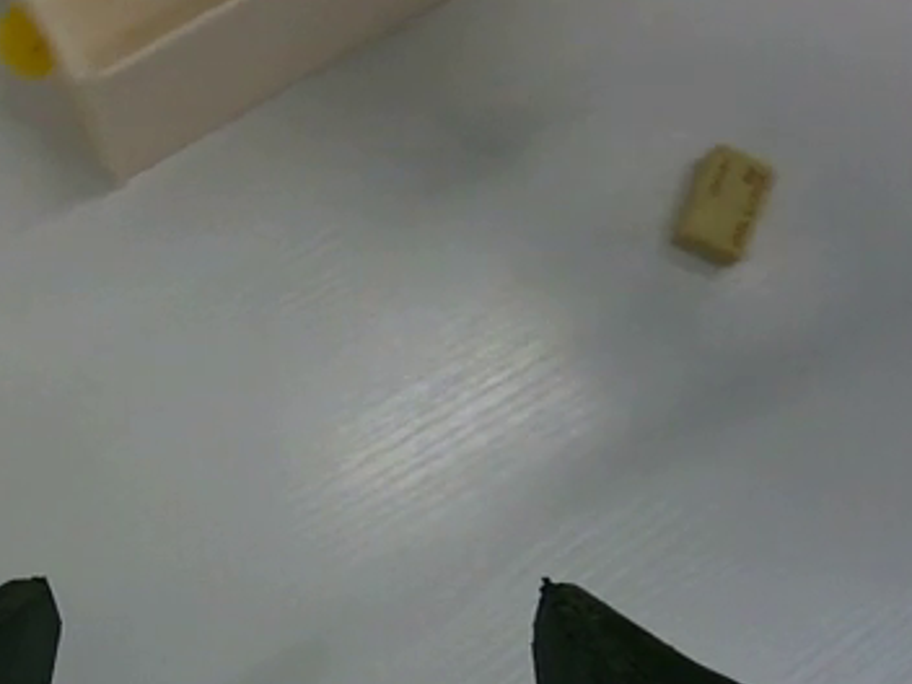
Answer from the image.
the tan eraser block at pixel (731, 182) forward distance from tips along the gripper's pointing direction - 197 millimeters
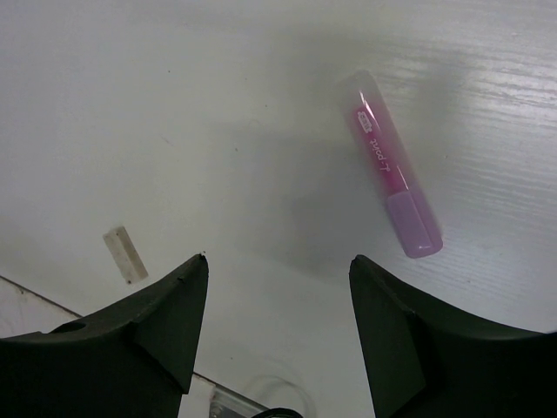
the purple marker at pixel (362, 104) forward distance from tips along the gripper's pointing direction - 103 millimeters
